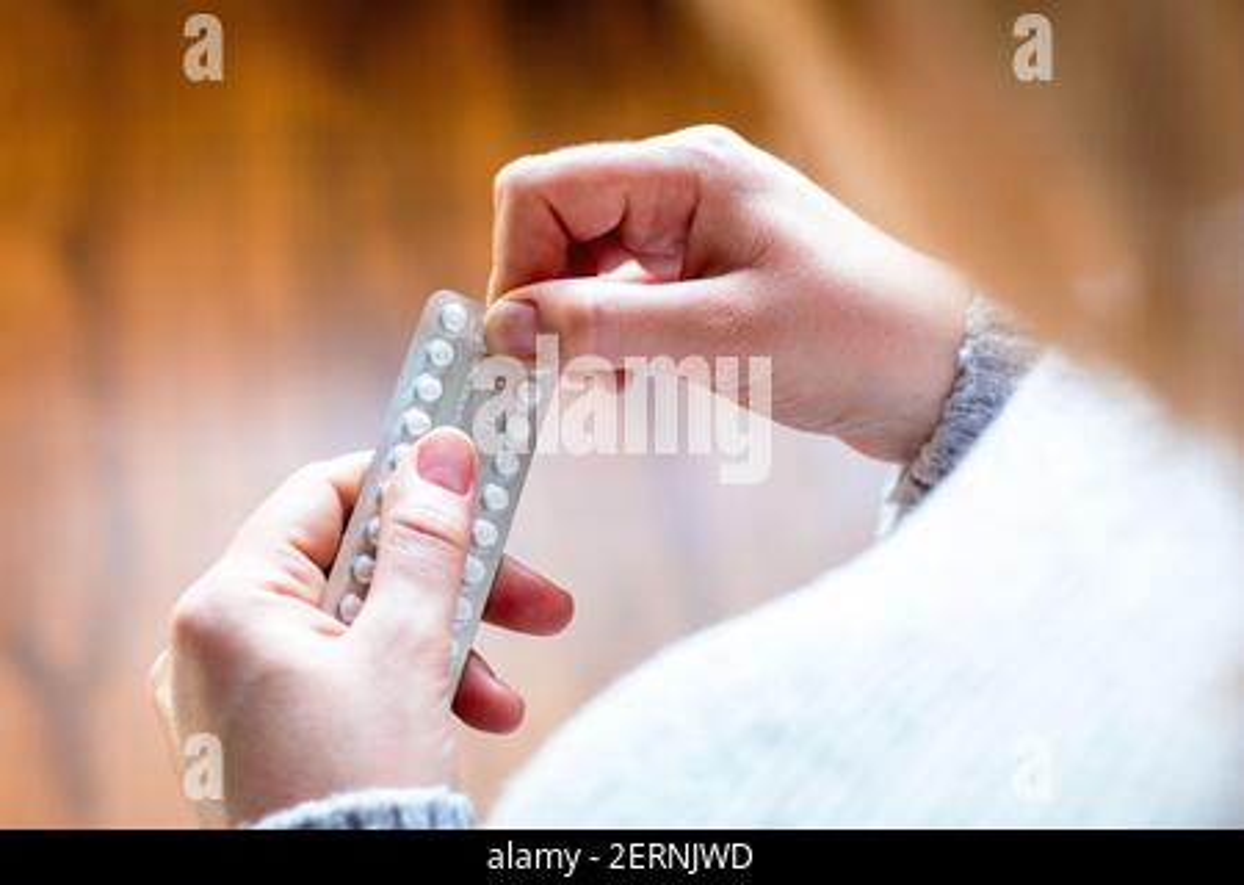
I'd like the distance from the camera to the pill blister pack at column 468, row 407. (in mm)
About 574 millimetres from the camera.
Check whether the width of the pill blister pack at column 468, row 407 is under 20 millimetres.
no
